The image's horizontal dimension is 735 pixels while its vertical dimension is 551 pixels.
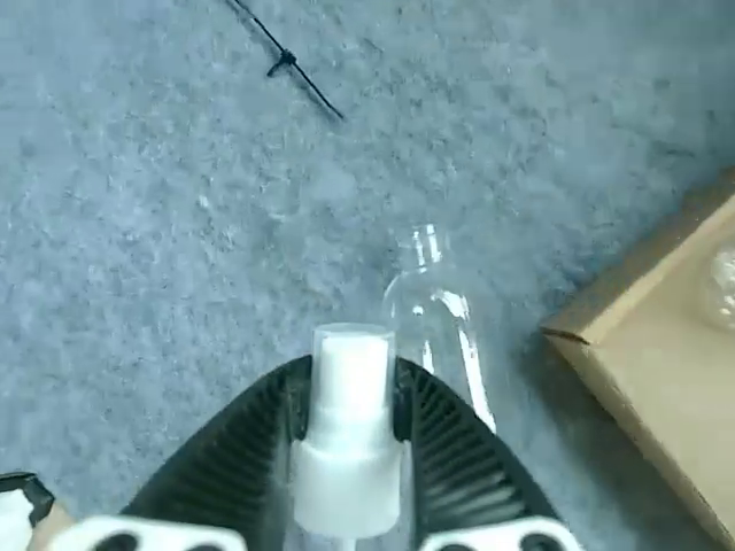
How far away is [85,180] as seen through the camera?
8.44 inches

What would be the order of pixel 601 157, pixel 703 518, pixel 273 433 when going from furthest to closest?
pixel 601 157
pixel 703 518
pixel 273 433

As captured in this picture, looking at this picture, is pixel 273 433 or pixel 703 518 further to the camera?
pixel 703 518

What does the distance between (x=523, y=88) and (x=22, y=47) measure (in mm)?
212

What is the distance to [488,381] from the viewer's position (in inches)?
8.05

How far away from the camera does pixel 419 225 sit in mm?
209

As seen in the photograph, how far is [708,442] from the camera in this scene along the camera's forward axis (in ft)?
0.655

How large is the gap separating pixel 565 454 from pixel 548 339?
46 mm

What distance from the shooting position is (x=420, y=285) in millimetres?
207

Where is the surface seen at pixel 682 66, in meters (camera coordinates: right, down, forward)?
(0.122, -0.085, 0.210)

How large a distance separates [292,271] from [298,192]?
32 mm

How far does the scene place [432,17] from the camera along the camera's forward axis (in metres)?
0.214

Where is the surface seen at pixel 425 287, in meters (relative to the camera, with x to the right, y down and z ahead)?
(0.018, 0.005, 0.207)

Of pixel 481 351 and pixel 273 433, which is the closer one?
pixel 273 433

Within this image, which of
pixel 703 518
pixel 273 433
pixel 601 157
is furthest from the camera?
pixel 601 157

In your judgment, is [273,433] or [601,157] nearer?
[273,433]

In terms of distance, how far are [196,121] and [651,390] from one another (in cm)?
21.1

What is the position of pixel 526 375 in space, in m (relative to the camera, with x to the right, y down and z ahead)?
(0.057, 0.039, 0.204)

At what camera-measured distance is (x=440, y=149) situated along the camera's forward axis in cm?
21.0

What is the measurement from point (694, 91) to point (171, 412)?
9.73 inches

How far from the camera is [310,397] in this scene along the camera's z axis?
0.382 feet

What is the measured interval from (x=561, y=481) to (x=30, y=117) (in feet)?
0.859

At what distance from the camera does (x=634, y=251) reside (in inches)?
7.72
